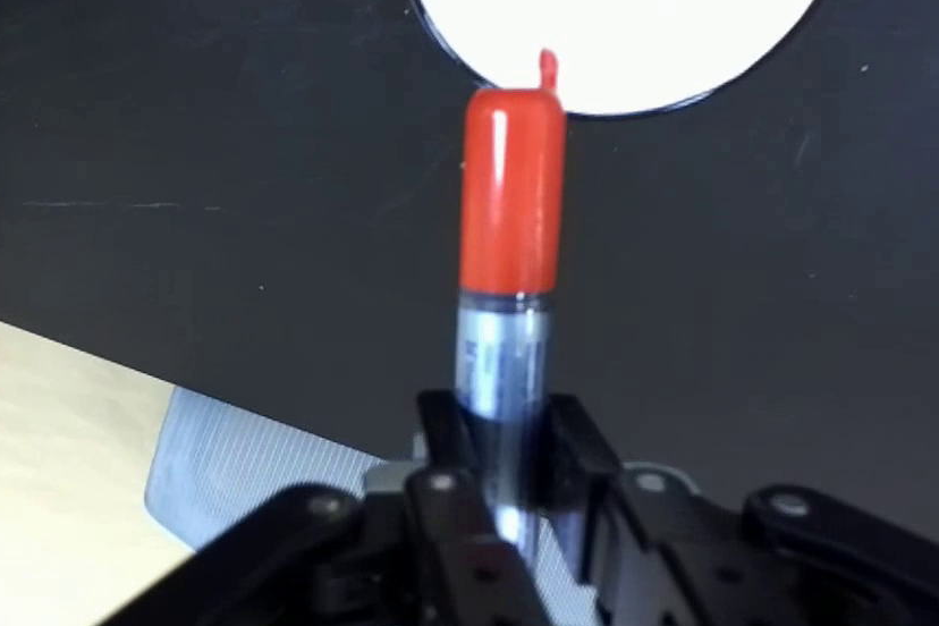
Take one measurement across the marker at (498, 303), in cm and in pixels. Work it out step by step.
True size ≈ 1.6 cm
Endpoints: (459, 301), (549, 307)
Apparent size = √((549 − 459)² + (307 − 301)²) = 90 px
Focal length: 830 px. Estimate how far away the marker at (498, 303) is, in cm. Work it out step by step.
Distance = focal length × true size / apparent size = 830 × 1.6 / 90 = 14.8 cm
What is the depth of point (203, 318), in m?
0.504
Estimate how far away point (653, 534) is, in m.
0.112
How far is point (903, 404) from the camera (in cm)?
39.1
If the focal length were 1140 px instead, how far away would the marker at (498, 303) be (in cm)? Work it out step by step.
Distance = focal length × true size / apparent size = 1140 × 1.6 / 90 = 20.3 cm
